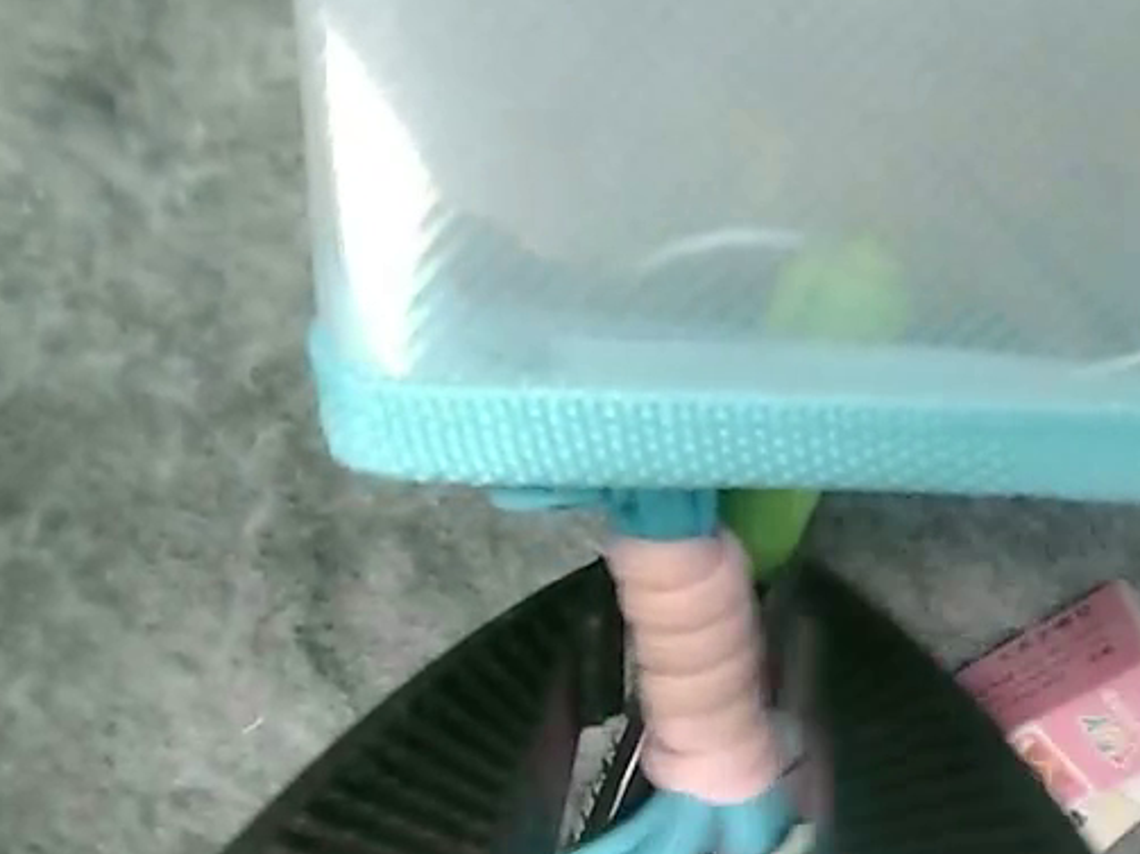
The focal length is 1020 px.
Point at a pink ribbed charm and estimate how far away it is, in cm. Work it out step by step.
Location: (685, 592)
Opposite edges: (640, 678), (760, 656)
Size in the image = sqrt((760 - 640)^2 + (678 - 656)^2) = 122 px
True size: about 1.5 cm
Depth = focal length * true size / size in the image = 1020 * 1.5 / 122 = 12.5 cm
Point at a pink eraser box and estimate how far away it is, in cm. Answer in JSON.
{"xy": [1093, 694], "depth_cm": 12.4}
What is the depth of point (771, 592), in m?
0.130
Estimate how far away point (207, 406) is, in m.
0.127
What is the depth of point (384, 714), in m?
0.100
